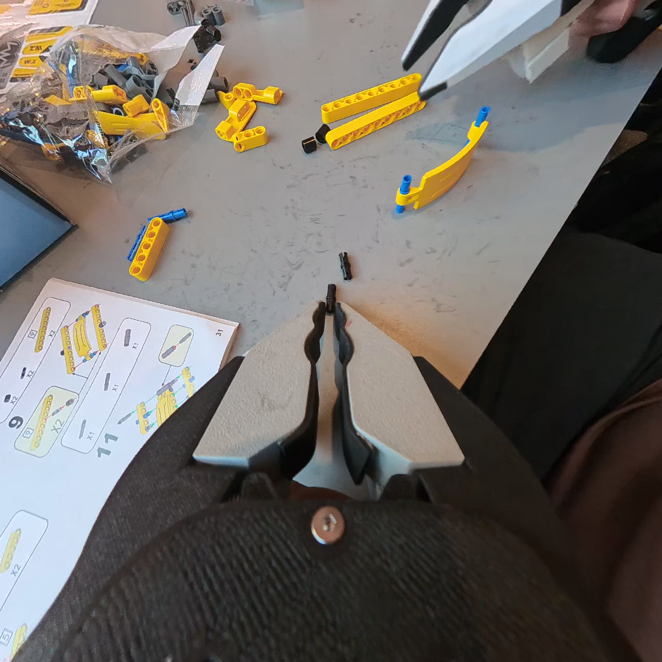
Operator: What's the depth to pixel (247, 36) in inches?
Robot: 8.8
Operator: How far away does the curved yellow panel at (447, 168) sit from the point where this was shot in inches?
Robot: 5.9
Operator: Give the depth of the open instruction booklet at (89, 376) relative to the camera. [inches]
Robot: 6.0
